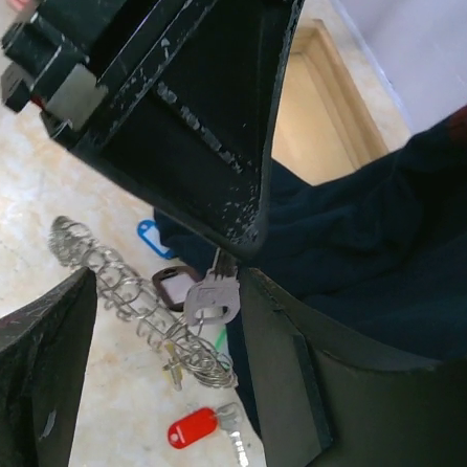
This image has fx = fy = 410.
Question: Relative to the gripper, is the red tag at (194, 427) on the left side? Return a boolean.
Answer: False

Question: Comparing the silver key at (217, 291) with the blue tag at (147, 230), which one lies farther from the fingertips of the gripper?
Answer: The blue tag

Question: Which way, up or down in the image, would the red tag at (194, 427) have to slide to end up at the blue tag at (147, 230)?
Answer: Up

